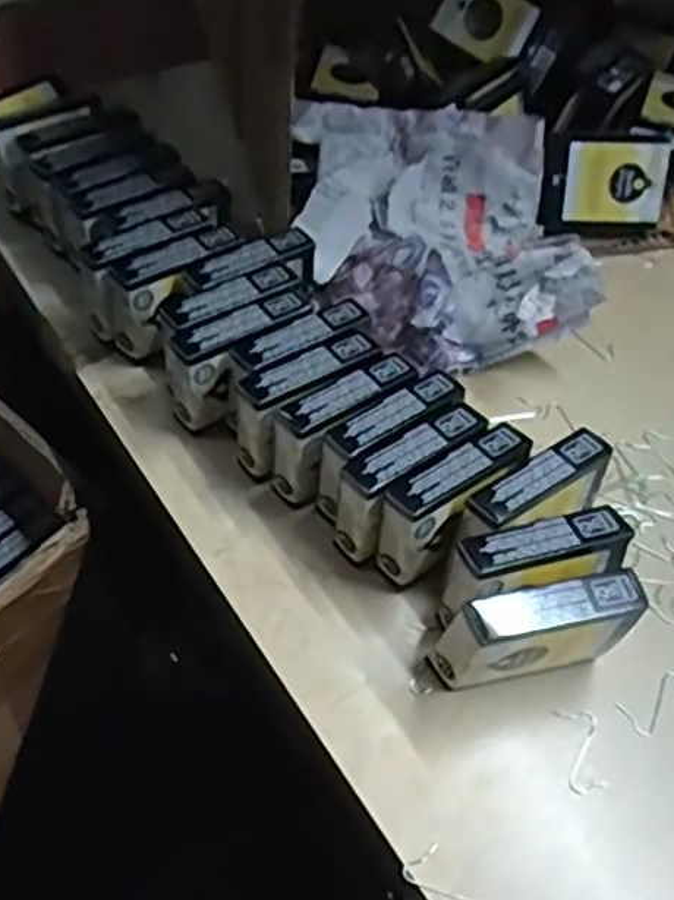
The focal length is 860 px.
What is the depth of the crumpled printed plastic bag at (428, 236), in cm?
51.4
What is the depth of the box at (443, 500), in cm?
39.7
